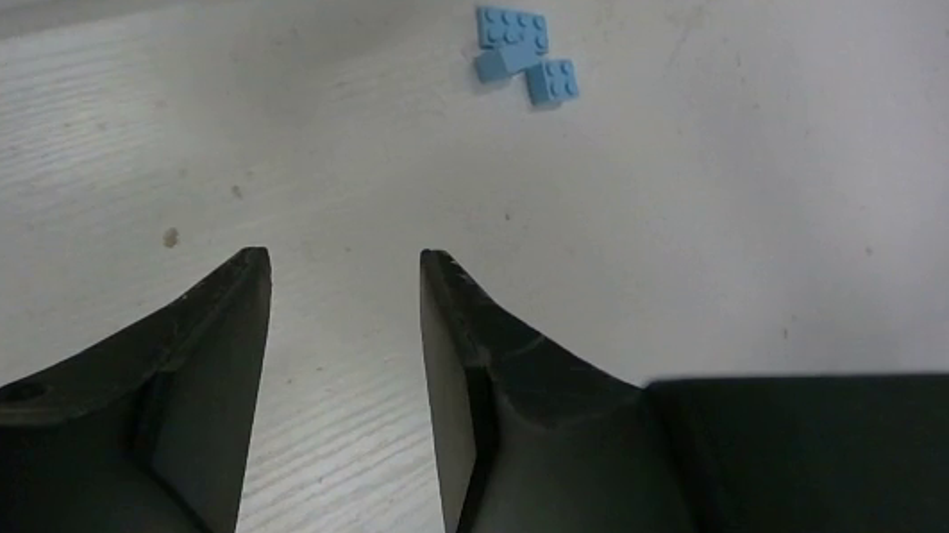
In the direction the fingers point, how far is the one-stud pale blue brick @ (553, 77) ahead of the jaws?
0.123 m
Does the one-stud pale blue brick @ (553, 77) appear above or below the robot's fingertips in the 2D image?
above
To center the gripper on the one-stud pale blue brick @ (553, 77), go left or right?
right
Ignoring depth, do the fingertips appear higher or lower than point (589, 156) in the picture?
lower
